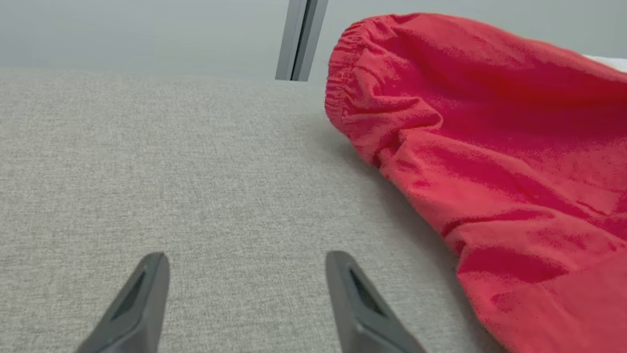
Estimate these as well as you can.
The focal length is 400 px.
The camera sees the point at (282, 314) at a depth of 0.16 metres.
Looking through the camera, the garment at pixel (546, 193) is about 0.23 metres away.
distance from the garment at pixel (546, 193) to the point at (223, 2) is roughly 0.50 metres
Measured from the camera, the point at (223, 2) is 0.58 metres away.
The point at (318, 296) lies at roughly 0.17 metres from the camera.
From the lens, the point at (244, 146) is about 0.26 metres away.
